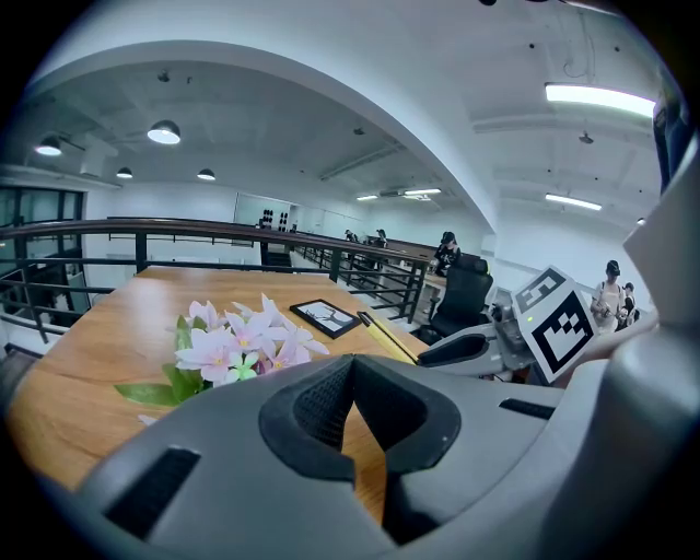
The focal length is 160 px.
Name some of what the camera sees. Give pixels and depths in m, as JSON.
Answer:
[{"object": "knife", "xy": [384, 335], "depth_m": 0.195}, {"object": "office chair", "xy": [465, 295], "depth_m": 1.569}]

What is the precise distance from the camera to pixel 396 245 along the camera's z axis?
5.646m

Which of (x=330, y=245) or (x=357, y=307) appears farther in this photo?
(x=330, y=245)

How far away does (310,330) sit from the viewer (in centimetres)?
45.1

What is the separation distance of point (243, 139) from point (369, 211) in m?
4.691

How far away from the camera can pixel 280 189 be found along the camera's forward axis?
497.7cm

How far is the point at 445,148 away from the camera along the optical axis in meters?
1.526

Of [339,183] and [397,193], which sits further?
[339,183]

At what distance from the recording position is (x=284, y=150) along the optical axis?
3.749 m

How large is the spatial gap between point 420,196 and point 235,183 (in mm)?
5868

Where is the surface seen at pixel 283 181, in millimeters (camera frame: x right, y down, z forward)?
(-2215, -3254, 4838)

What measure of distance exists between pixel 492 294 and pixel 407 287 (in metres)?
3.161

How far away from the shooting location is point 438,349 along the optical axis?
0.633 feet

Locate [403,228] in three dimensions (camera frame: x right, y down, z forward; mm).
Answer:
(1861, -1763, 5517)

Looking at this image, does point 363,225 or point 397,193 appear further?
point 363,225

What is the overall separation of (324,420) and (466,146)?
330.9 centimetres

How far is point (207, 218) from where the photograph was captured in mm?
4212

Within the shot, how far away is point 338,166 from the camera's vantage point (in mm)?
4546
